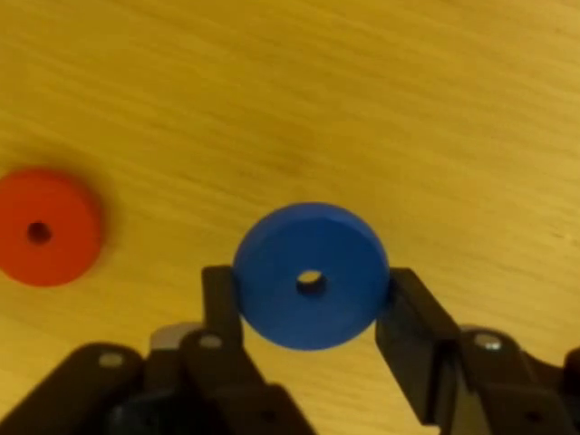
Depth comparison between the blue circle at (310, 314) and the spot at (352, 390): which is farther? the spot at (352, 390)
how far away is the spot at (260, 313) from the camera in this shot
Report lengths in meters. 0.160 metres
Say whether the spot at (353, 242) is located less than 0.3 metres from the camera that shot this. yes
